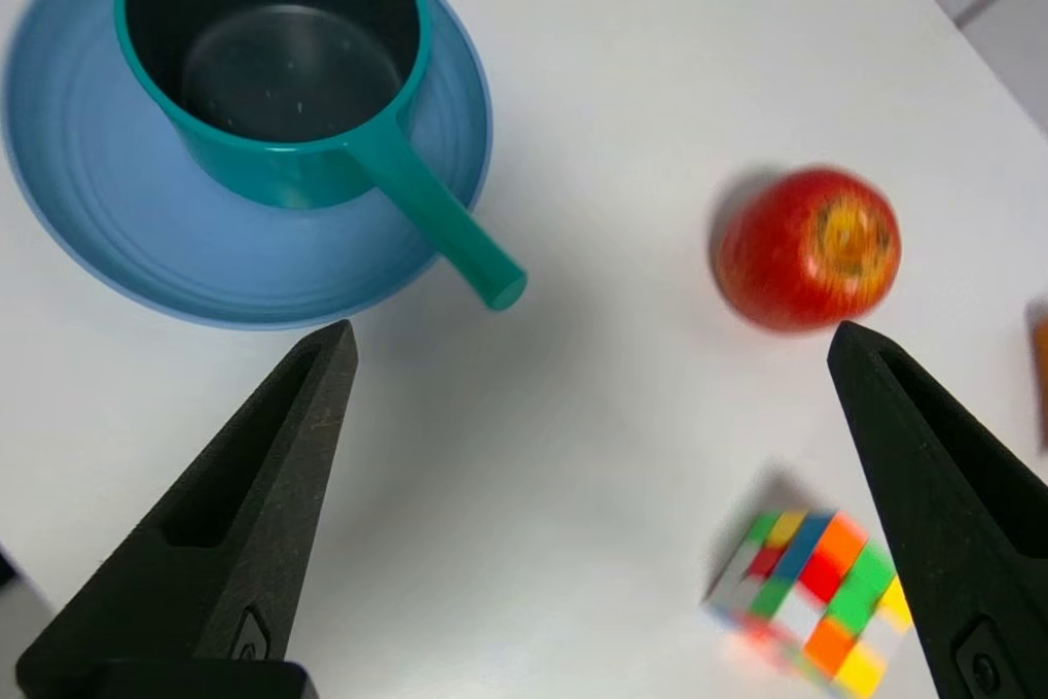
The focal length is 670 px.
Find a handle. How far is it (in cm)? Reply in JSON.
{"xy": [378, 147], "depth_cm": 25.7}
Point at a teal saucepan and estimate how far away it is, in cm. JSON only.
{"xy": [283, 80], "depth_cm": 31.7}
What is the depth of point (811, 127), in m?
0.391
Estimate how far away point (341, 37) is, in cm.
32.6
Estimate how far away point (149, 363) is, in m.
0.284
